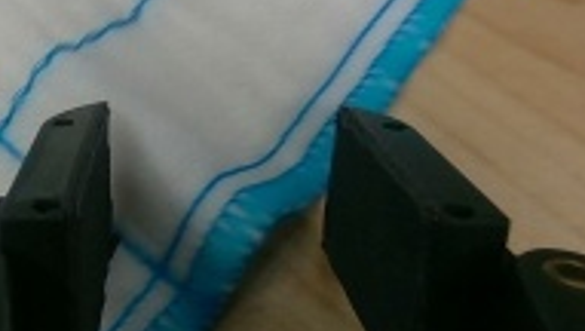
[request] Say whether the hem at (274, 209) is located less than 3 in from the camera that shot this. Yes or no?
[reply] no
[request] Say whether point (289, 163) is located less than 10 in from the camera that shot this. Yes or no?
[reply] yes
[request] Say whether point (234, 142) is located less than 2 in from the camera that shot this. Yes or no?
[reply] no
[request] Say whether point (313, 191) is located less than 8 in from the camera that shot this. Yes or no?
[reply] yes
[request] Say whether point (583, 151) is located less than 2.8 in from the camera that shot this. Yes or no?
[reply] no
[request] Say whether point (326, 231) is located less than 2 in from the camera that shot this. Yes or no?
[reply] no
